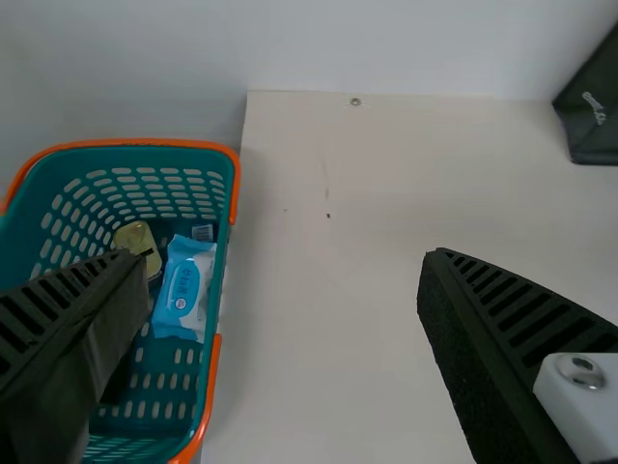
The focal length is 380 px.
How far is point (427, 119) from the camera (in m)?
0.576
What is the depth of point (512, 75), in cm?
56.5
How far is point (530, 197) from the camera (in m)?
0.519
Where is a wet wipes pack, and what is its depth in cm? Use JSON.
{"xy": [179, 314], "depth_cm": 52.4}
